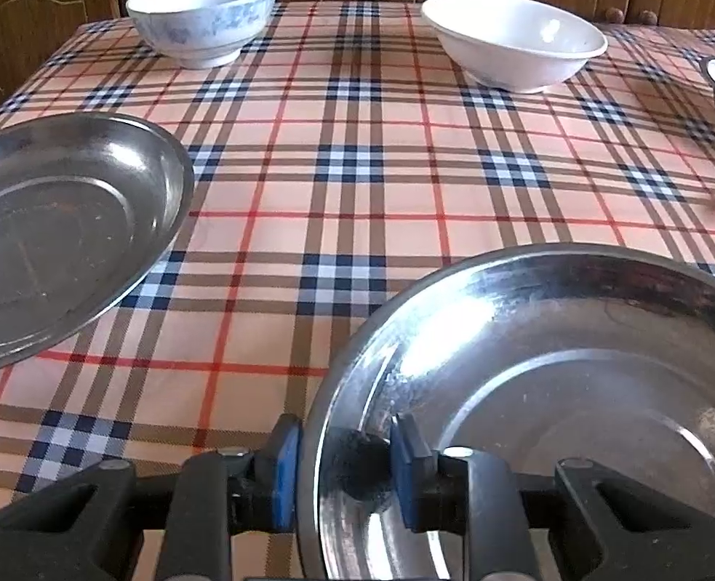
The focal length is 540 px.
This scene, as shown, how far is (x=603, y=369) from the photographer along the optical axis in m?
0.19

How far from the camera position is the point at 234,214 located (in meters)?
0.29

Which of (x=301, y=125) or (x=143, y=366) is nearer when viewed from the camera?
(x=143, y=366)

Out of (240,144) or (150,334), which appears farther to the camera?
(240,144)

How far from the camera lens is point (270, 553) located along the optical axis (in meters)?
0.16

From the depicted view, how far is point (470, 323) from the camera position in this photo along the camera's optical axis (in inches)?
7.61

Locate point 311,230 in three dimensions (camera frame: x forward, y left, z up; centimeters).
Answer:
(28.0, 2.4, 3.1)

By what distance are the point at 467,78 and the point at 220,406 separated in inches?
13.15

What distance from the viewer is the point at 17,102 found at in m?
0.39

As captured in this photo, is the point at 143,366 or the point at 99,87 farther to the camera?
the point at 99,87

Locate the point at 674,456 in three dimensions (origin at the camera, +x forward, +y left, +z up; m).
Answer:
(0.165, -0.115, -0.059)

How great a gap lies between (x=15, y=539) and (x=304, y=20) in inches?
21.35

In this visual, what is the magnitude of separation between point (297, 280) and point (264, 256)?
0.079 feet

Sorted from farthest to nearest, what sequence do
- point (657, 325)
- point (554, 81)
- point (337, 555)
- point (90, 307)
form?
point (554, 81), point (90, 307), point (657, 325), point (337, 555)

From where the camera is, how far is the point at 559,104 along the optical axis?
1.282 ft

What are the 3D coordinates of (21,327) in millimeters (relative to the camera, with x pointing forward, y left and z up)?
(225, 162, -17)

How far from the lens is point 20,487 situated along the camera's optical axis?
171 mm

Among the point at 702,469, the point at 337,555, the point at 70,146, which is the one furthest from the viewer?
the point at 70,146

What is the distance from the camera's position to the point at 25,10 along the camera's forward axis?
2.244ft

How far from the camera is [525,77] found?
372 millimetres

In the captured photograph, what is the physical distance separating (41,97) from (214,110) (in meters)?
0.18

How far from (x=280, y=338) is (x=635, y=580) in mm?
189

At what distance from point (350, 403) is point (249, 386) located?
0.231 feet
